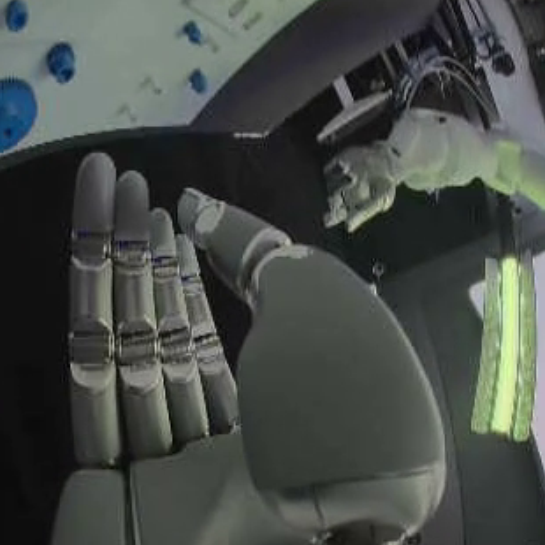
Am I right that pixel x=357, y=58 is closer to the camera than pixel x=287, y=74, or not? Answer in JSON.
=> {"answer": false}
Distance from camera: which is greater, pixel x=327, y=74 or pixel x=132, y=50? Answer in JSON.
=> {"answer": "pixel x=327, y=74"}
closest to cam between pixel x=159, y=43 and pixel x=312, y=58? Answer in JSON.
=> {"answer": "pixel x=159, y=43"}
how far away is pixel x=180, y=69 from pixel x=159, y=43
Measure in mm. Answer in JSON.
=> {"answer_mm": 60}
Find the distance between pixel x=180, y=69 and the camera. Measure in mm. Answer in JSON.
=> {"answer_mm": 236}
